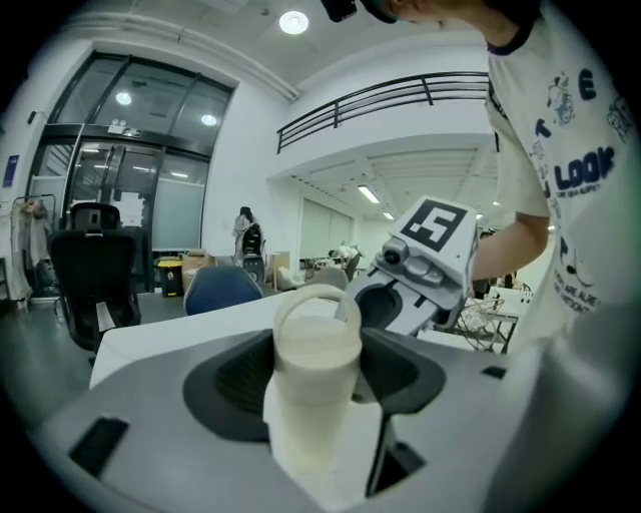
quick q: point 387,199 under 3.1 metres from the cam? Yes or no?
no
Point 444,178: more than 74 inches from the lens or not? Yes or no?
yes
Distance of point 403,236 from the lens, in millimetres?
145
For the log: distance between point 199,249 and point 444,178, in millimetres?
4801
